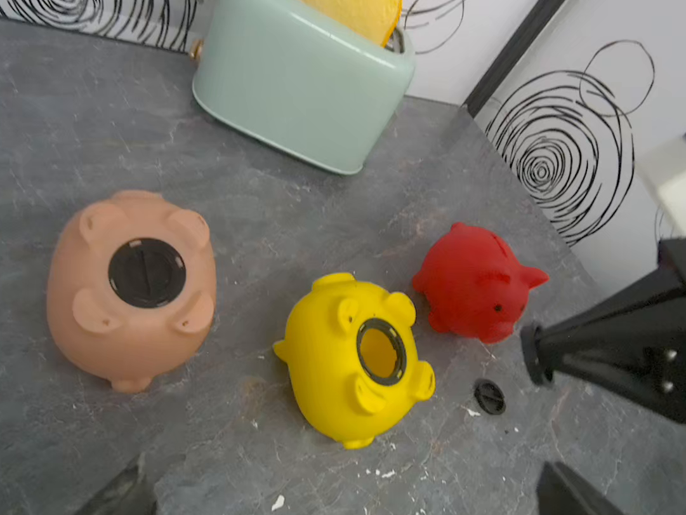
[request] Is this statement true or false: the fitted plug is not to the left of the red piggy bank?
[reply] false
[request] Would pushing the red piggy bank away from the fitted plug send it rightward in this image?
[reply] yes
